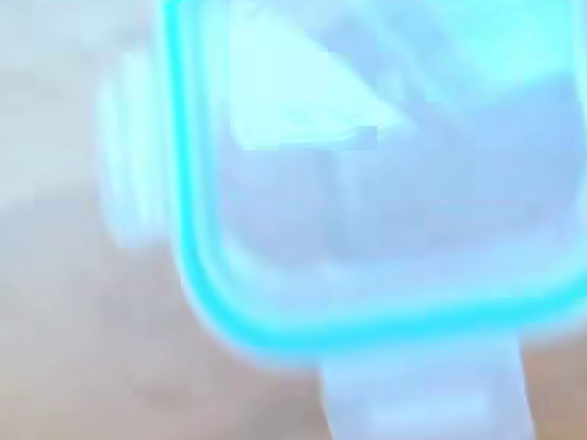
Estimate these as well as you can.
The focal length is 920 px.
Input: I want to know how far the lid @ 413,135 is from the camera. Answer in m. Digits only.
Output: 0.287
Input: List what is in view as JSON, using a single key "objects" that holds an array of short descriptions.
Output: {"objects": ["pale see-through rounded rectangular object with a cyan border, like a container lid", "pale tab on the left side", "pale tab on the bottom side", "blurry greyish-brown surface"]}
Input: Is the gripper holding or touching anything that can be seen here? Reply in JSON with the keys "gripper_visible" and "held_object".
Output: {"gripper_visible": false, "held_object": null}
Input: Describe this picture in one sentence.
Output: A blurry close-up shows a pale, see-through rounded rectangular object with a bright cyan border and pale tabs on its left and bottom sides, over a greyish-brown surface.
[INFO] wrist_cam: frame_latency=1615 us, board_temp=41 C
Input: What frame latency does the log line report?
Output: The log line reports a frame latency of 1615 us.
